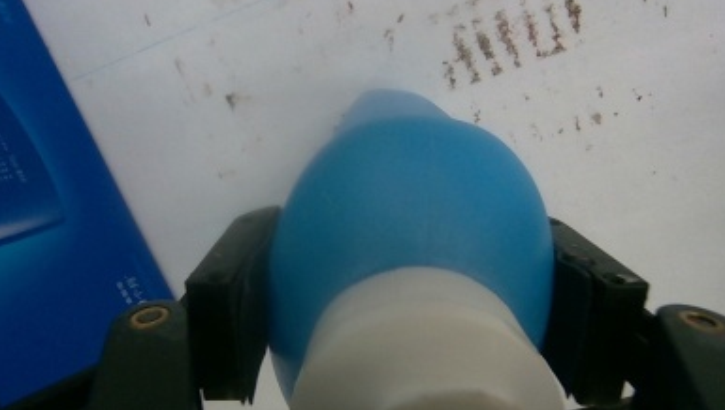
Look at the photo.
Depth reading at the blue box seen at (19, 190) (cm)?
Maybe 17.1 cm.
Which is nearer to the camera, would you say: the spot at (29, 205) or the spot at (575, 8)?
The closer one is the spot at (29, 205).
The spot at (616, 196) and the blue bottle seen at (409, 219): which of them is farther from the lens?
The spot at (616, 196) is deeper.
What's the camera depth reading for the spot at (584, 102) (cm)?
It's roughly 21.7 cm from the lens.
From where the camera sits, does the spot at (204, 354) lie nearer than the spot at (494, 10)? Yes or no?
yes
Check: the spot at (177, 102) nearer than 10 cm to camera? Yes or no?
no
